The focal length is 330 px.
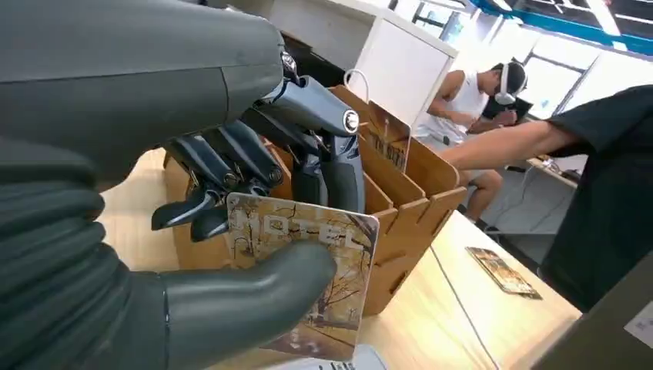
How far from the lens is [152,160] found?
339 millimetres

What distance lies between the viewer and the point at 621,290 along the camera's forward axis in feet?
0.532

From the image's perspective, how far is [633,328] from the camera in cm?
16.1

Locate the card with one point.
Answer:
[350,274]

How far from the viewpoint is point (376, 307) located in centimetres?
25.6
